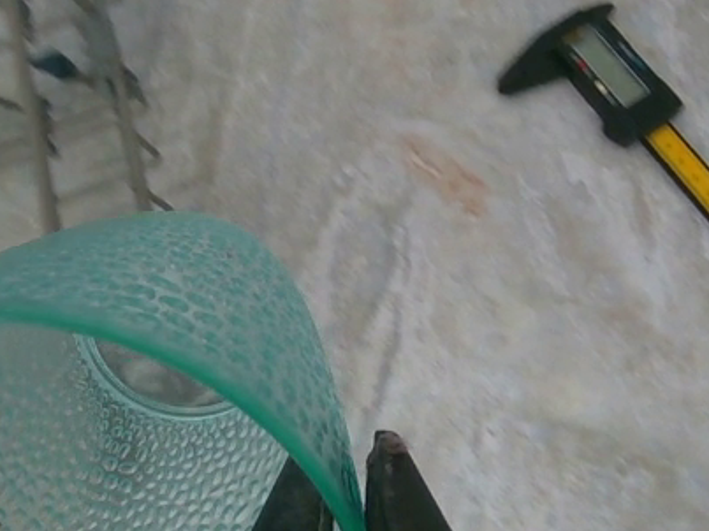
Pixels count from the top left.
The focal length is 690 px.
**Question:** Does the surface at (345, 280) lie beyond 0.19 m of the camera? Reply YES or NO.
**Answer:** YES

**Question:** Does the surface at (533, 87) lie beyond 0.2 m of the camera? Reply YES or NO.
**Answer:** YES

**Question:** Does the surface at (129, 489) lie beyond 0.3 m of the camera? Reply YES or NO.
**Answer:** NO

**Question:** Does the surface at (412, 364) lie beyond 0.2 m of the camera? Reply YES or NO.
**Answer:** YES

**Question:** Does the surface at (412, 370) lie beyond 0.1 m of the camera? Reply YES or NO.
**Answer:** YES

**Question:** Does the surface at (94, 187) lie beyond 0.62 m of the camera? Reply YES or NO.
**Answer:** NO

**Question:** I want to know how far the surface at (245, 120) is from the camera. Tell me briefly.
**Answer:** 0.365 m or so.

